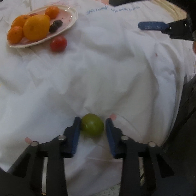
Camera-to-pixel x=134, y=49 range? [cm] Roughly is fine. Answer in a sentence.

From where the picture was taken, pixel x=134, y=49 is about 17 centimetres away.

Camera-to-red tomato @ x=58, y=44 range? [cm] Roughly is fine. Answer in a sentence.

From where the picture was taken, the red tomato @ x=58, y=44 is about 14 centimetres away.

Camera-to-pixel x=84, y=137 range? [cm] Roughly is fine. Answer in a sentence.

From where the picture was taken, pixel x=84, y=137 is about 12 centimetres away.

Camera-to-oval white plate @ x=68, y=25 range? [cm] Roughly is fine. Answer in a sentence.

From where the picture was taken, the oval white plate @ x=68, y=25 is about 15 centimetres away.

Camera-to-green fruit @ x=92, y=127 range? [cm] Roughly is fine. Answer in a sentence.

From where the picture was taken, the green fruit @ x=92, y=127 is about 11 centimetres away.

